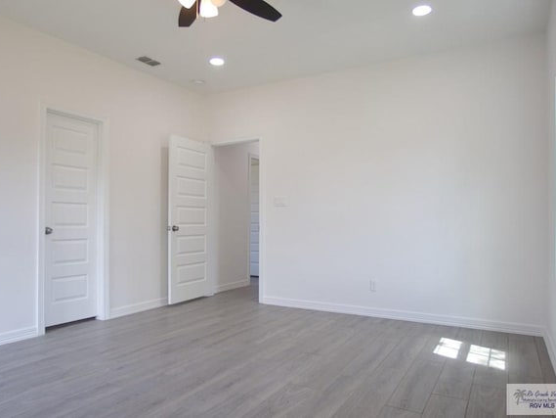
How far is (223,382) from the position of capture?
268cm

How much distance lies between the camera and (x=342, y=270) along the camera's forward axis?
473 cm

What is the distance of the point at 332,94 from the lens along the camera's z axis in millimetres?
4840

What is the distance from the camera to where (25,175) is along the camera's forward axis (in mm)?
3629

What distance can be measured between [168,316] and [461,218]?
10.6ft

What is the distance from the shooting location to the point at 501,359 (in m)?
3.17

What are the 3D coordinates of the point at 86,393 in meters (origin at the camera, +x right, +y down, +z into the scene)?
(-1.18, 1.13, 2.49)

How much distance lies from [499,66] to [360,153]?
5.10ft

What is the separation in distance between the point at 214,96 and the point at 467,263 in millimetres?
3835

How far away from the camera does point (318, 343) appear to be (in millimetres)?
3564

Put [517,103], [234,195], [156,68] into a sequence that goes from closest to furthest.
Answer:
[517,103] → [156,68] → [234,195]

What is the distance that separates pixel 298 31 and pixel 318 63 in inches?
32.1

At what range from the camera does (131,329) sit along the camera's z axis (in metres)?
3.96

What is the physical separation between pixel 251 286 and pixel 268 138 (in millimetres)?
2466

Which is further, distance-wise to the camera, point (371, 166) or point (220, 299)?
point (220, 299)

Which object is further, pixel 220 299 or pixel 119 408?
pixel 220 299

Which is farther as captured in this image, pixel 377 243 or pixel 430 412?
pixel 377 243

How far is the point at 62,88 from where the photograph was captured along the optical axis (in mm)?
3958

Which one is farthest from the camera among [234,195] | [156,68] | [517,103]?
[234,195]

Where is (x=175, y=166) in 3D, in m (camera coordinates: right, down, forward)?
(-1.27, -0.52, 5.01)

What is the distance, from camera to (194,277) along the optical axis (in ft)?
17.4

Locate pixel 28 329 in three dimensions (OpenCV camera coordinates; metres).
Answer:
(-2.25, 1.08, 3.63)

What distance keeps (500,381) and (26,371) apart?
3245mm
